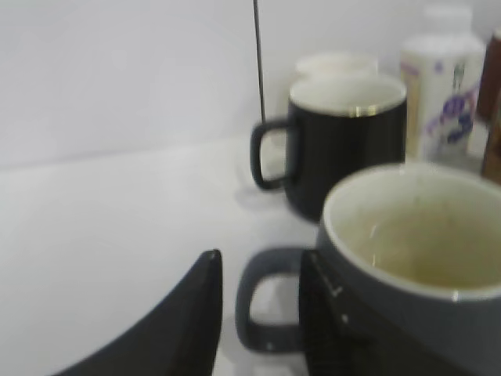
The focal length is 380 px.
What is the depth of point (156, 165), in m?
0.384
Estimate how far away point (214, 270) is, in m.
0.102
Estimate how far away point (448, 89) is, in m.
0.324
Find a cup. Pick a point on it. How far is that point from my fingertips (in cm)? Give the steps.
Where the fingertips would meet: at (259, 288), depth: about 12.0 cm
Cup: at (343, 124), depth: about 24.4 cm
Forward = object depth - fingertip depth = 24.4 - 12.0 = 12.4 cm
Right of the fingertips: about 5.6 cm
Down from the fingertips: about -6.7 cm
Distance = sqrt(forward^2 + right^2 + down^2) = sqrt(12.4^2 + 5.6^2 + (-6.7)^2) = 15.2 cm
